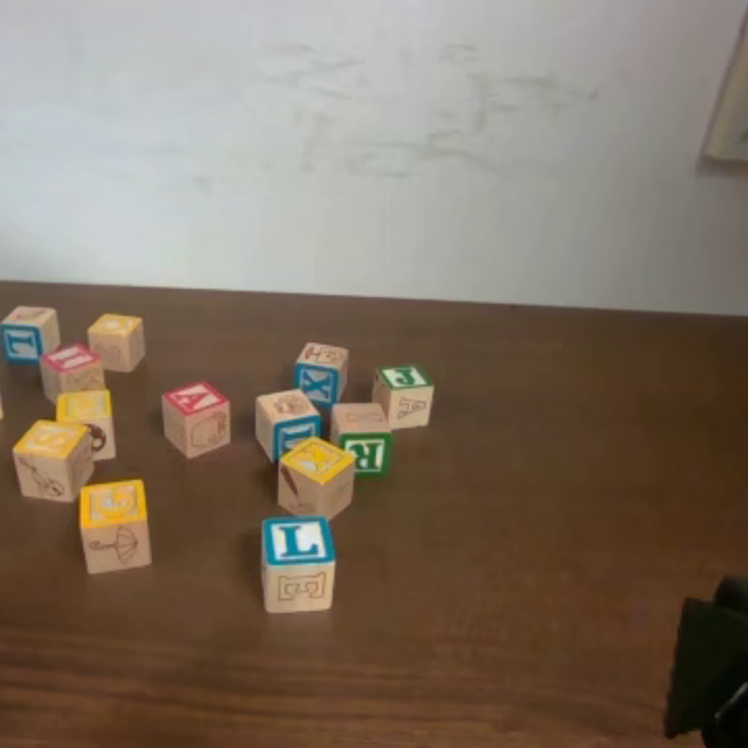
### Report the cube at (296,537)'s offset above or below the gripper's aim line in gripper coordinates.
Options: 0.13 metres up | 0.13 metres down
0.13 metres down

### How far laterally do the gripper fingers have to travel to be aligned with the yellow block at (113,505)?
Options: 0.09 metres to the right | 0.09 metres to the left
0.09 metres to the left

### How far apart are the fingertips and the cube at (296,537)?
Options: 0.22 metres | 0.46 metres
0.22 metres

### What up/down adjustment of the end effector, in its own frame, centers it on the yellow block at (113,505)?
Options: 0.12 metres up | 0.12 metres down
0.12 metres down

